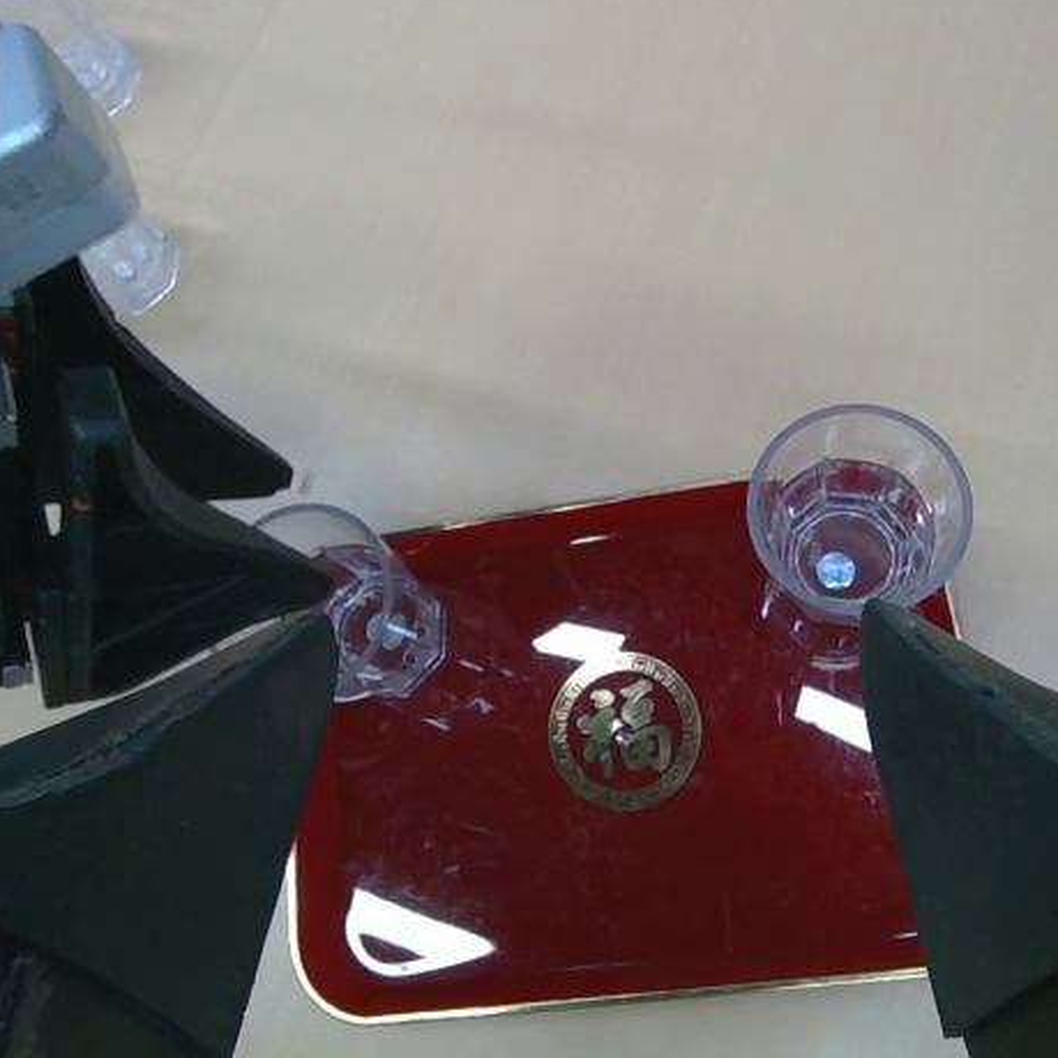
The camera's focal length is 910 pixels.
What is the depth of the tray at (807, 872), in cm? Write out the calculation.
True size: about 16.7 cm
Opposite edges: (568, 509), (612, 995)
Size in the image = sqrt((612 - 568)^2 + (995 - 509)^2) = 488 px
Depth = focal length * true size / size in the image = 910 * 16.7 / 488 = 31.1 cm
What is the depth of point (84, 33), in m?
0.429
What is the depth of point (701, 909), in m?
0.304
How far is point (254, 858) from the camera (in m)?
0.116
